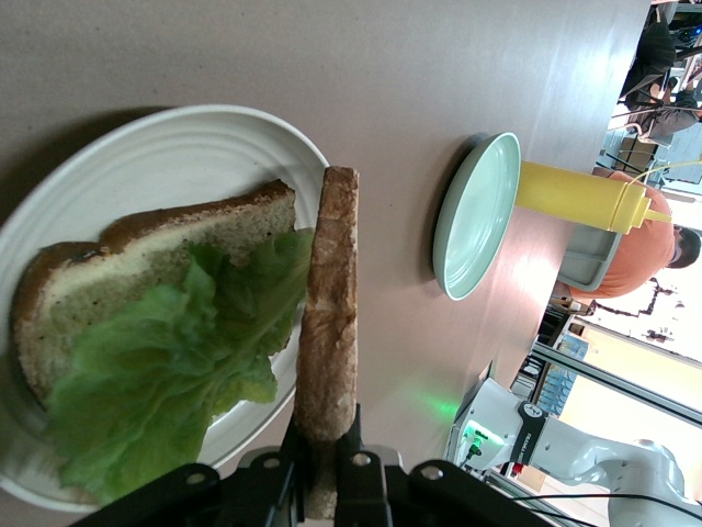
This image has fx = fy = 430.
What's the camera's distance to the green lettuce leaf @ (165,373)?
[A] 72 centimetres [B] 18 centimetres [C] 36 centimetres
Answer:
B
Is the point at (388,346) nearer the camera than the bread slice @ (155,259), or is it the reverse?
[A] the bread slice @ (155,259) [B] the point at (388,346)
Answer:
A
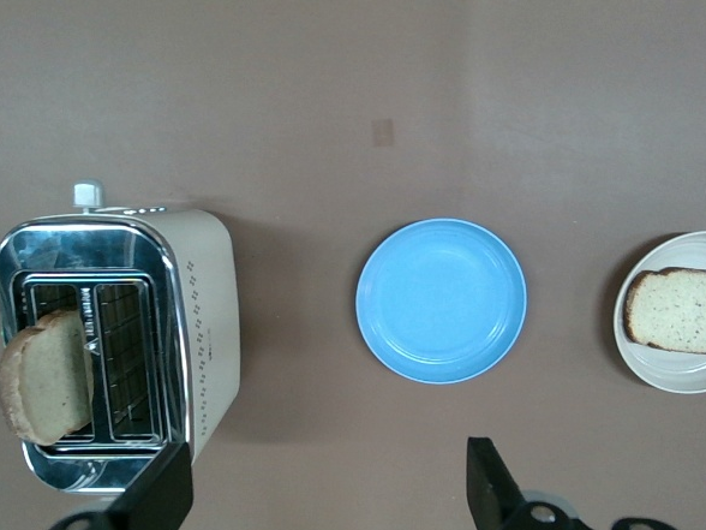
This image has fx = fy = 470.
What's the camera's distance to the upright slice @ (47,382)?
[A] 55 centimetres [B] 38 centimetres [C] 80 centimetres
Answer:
B
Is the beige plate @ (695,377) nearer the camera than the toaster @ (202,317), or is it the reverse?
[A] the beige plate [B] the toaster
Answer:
B
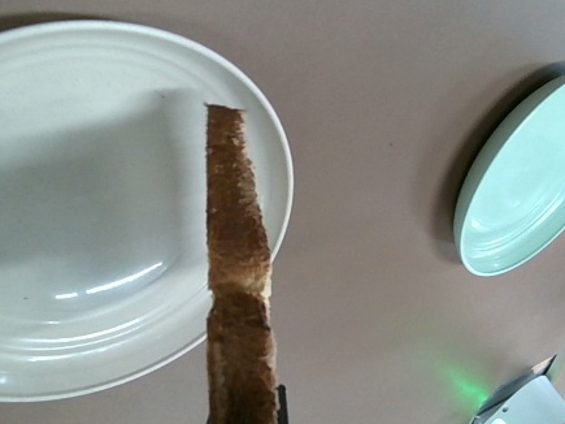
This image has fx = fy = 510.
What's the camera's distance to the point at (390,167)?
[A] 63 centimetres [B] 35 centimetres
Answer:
B
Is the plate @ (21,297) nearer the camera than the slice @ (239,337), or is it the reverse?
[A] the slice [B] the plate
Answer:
A
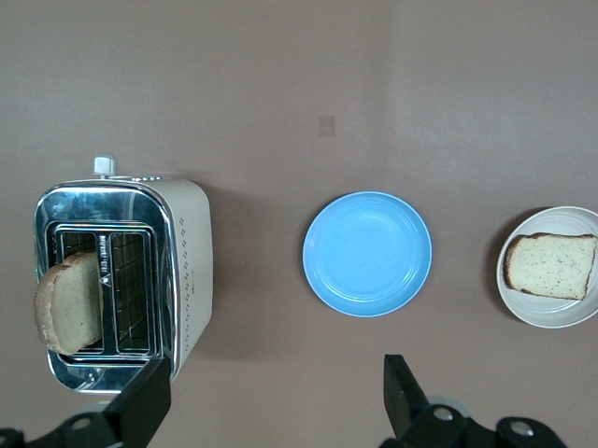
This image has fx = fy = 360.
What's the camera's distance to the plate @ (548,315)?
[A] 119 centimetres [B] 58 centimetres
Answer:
B
